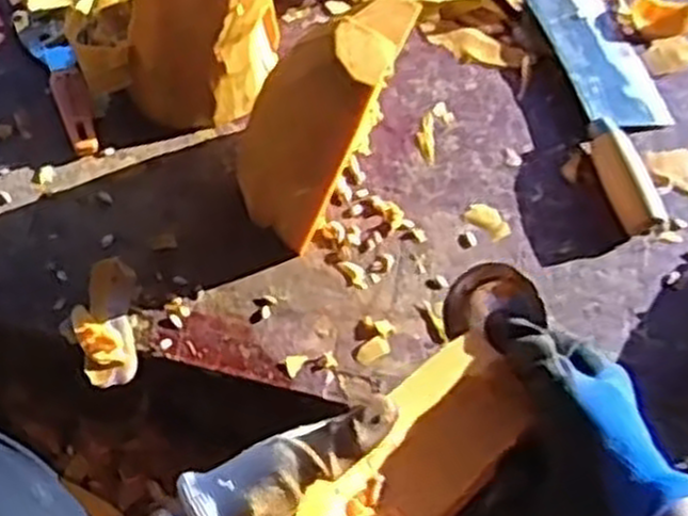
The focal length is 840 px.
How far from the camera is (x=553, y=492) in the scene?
0.495 metres

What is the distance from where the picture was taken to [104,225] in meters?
0.630

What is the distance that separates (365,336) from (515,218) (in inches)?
6.72

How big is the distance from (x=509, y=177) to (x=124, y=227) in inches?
12.65

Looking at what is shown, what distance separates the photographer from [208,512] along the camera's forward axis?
398mm

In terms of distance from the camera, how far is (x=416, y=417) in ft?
1.615

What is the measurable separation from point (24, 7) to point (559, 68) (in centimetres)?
46.6

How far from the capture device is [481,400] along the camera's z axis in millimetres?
513

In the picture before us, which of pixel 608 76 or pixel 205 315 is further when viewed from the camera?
pixel 608 76

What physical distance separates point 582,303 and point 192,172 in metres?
0.318

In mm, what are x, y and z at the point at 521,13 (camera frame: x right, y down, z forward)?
(149, -216, 835)

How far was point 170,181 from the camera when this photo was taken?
66.6cm

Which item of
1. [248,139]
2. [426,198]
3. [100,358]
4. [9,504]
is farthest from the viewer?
[426,198]

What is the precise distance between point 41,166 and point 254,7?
0.660 ft

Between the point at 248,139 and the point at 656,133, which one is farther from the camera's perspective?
the point at 656,133

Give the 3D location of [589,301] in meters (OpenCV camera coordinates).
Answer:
(0.181, 0.036, 0.705)

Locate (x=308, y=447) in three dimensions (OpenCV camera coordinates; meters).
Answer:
(-0.018, 0.093, 0.414)

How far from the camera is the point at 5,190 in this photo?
2.047 ft

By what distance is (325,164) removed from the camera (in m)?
0.583

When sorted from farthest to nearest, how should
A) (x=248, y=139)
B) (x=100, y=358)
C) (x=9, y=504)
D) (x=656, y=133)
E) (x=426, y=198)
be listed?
(x=656, y=133), (x=426, y=198), (x=248, y=139), (x=100, y=358), (x=9, y=504)

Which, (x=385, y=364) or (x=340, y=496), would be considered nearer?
(x=340, y=496)

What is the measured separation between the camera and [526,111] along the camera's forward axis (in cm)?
79.0

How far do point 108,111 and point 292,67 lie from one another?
0.639 ft
